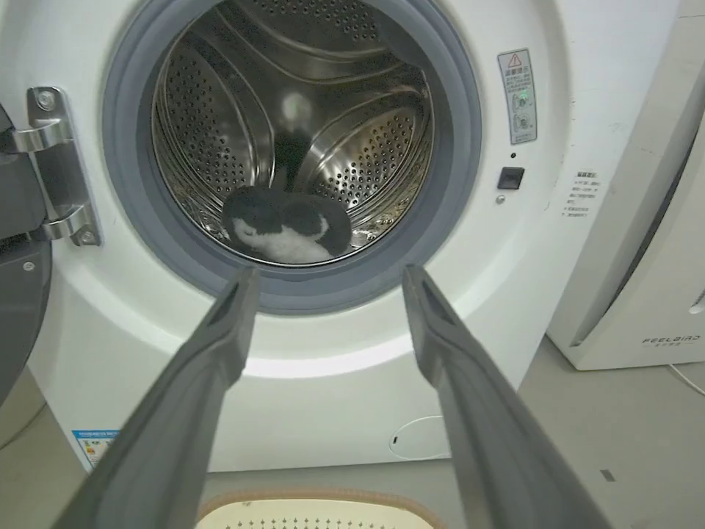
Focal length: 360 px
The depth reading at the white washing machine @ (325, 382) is 17.7 inches.
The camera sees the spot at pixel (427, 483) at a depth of 22.6 inches.
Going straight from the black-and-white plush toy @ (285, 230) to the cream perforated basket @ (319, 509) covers 13.0 inches.
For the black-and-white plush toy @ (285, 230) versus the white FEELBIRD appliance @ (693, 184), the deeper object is the white FEELBIRD appliance.
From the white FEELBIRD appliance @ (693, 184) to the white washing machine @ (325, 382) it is 25.2 inches.
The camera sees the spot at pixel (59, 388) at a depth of 15.9 inches.
